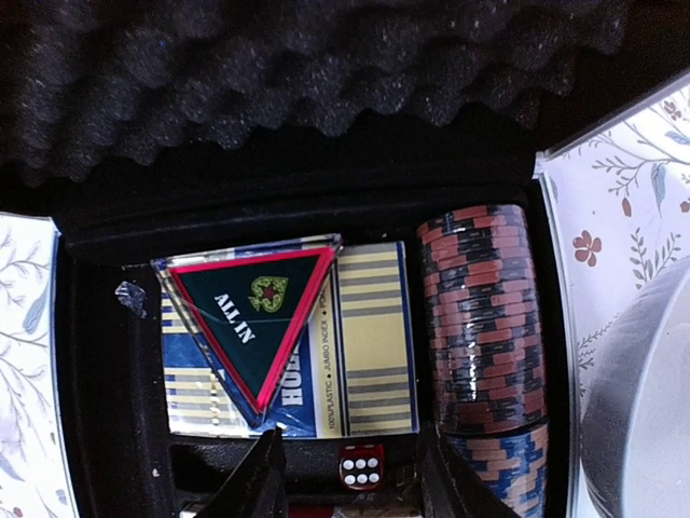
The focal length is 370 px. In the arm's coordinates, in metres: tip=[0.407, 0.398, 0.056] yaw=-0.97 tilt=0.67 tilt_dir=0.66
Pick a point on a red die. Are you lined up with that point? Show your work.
Red die: pixel (360, 461)
Going straight down, the gripper lands at: (354, 429)
Error right in the image ~ 0.002 m
Error up in the image ~ -0.013 m
Image right, in the arm's axes = (cos(yaw), sin(yaw)) = (cos(-0.97), sin(-0.97)) = (0.565, -0.825)
Image up, in the arm's axes = (-sin(yaw), cos(yaw)) = (0.825, 0.565)
Move = error right * image right + error up * image up = 0.002 * (0.565, -0.825) + (-0.013) * (0.825, 0.565) = (-0.010, -0.009) m
New position = tip + move = (0.407, 0.398) + (-0.010, -0.009) = (0.397, 0.389) m
Length of the move = sqrt((-0.010)**2 + (-0.009)**2) = 0.013 m
Lined up (within 0.02 m)? 0.013 < 0.02, so yes
